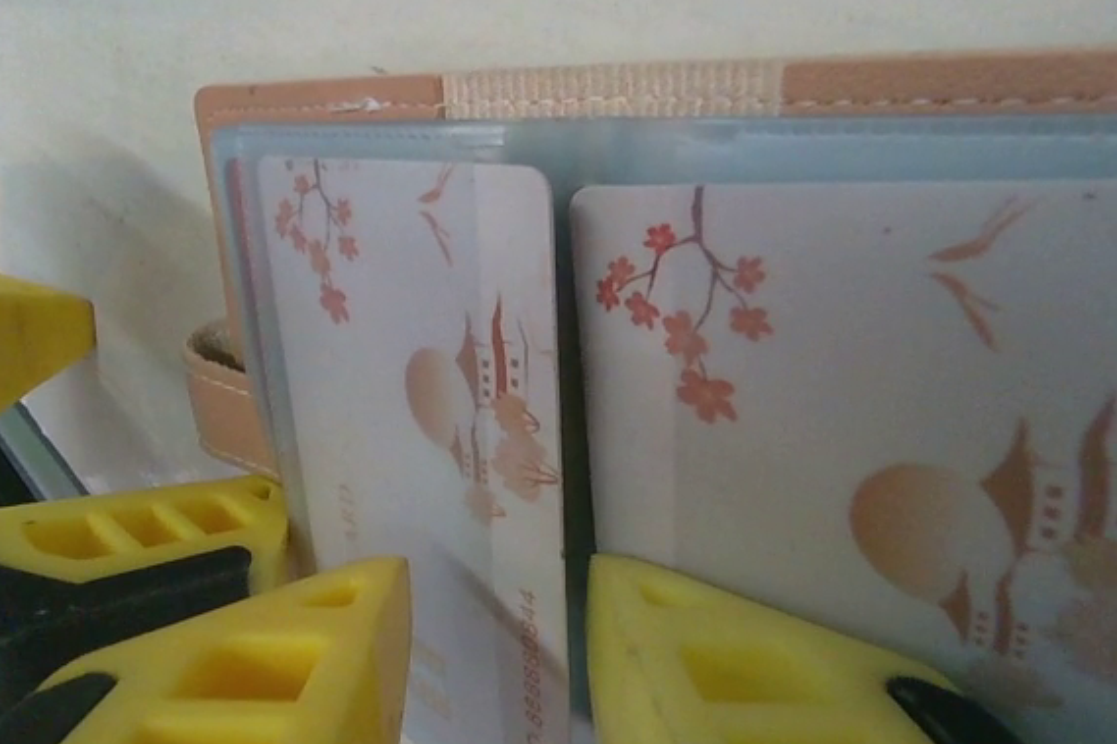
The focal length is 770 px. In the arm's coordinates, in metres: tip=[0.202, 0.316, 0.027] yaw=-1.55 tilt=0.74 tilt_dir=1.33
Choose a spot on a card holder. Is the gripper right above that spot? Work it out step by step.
Card holder: pixel (650, 91)
Where the gripper would land: (509, 587)
Error right in the image: about 0.009 m
Error up in the image: about 0.059 m
Image right, in the arm's axes = (cos(yaw), sin(yaw)) = (cos(-1.55), sin(-1.55)) = (0.021, -1.000)
Image up, in the arm's axes = (-sin(yaw), cos(yaw)) = (1.000, 0.021)
Move = error right * image right + error up * image up = 0.009 * (0.021, -1.000) + 0.059 * (1.000, 0.021) = (0.059, -0.008) m
New position = tip + move = (0.202, 0.316) + (0.059, -0.008) = (0.261, 0.308) m
Length of the move = sqrt(0.059^2 + (-0.008)^2) = 0.060 m
Lined up (within 0.02 m)? 0.060 >= 0.02, so no
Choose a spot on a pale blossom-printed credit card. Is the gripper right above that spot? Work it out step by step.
Pale blossom-printed credit card: pixel (417, 417)
Where the gripper would land: (509, 587)
Error right in the image: about -0.016 m
Error up in the image: about 0.018 m
Image right, in the arm's axes = (cos(yaw), sin(yaw)) = (cos(-1.55), sin(-1.55)) = (0.021, -1.000)
Image up, in the arm's axes = (-sin(yaw), cos(yaw)) = (1.000, 0.021)
Move = error right * image right + error up * image up = -0.016 * (0.021, -1.000) + 0.018 * (1.000, 0.021) = (0.018, 0.016) m
New position = tip + move = (0.202, 0.316) + (0.018, 0.016) = (0.220, 0.332) m
Length of the move = sqrt(0.018^2 + 0.016^2) = 0.024 m
Lined up (within 0.02 m)? 0.024 >= 0.02, so no
